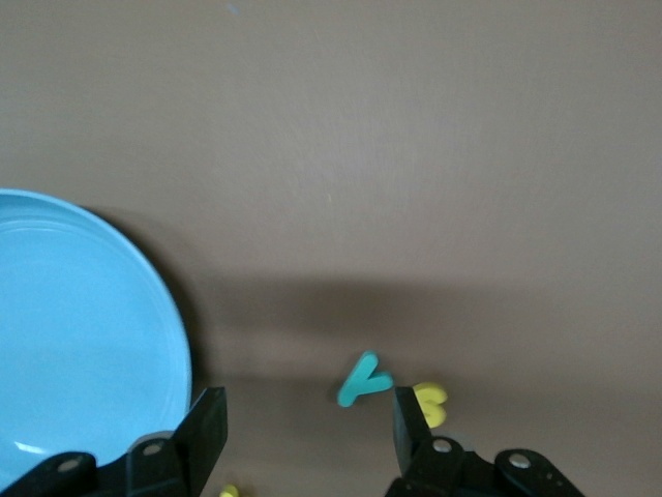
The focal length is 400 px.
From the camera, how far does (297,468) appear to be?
0.244 metres

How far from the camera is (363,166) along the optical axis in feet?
0.746

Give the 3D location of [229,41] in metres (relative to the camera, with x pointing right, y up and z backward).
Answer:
(-0.059, 0.119, -0.225)

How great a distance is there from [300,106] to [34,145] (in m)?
0.158

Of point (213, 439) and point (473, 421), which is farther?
point (473, 421)

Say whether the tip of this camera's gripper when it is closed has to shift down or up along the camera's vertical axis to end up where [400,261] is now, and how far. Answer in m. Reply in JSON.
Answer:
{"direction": "up", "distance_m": 0.057}

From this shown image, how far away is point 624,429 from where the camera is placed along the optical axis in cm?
23.6

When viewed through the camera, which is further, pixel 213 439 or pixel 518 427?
pixel 518 427

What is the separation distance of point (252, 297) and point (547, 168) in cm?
18.4

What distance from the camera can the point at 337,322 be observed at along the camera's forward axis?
236 millimetres

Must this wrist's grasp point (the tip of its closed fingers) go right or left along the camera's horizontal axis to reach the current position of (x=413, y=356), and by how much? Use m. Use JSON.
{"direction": "right", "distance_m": 0.057}

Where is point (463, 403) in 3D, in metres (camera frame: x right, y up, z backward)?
(0.077, -0.089, -0.238)

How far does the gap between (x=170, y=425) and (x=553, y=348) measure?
8.92 inches

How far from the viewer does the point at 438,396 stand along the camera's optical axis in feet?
0.762

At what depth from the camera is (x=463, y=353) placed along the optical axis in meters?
0.235

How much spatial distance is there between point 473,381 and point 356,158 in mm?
147

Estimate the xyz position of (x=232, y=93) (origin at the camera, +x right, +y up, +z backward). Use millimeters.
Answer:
(-58, 90, -227)

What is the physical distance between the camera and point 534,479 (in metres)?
0.095

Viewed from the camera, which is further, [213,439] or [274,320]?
[274,320]

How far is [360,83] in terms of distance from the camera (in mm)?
224

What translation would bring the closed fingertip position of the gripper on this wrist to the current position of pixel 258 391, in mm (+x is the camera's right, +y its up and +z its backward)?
(-35, -21, -76)

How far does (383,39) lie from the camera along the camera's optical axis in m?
0.222

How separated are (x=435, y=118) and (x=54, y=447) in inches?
11.80

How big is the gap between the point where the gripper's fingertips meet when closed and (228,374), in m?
0.093

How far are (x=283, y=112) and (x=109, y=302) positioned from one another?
15.0 cm
